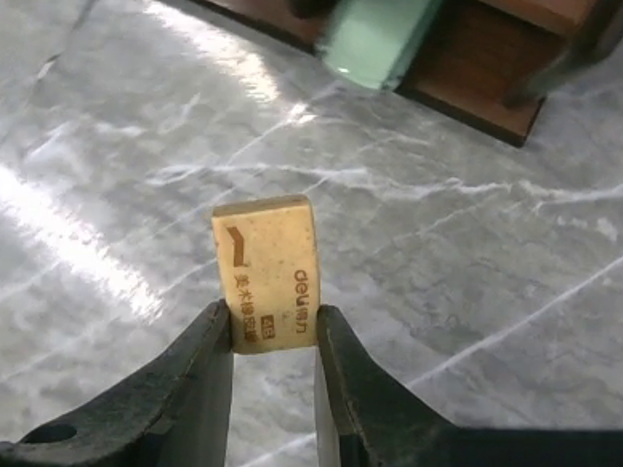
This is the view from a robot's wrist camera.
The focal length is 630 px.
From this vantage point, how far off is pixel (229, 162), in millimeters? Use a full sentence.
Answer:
Relative to the camera, pixel (229, 162) sits at a depth of 231 mm.
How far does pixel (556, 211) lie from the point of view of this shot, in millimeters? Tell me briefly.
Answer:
The distance from the camera to pixel (556, 211) is 223 mm.
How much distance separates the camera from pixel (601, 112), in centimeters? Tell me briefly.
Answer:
From the lens, pixel (601, 112) is about 22.0 cm away.
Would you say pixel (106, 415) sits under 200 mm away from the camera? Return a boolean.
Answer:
True
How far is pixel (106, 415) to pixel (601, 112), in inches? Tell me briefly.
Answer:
The distance separating pixel (106, 415) and pixel (601, 112) is roughly 7.8 in.
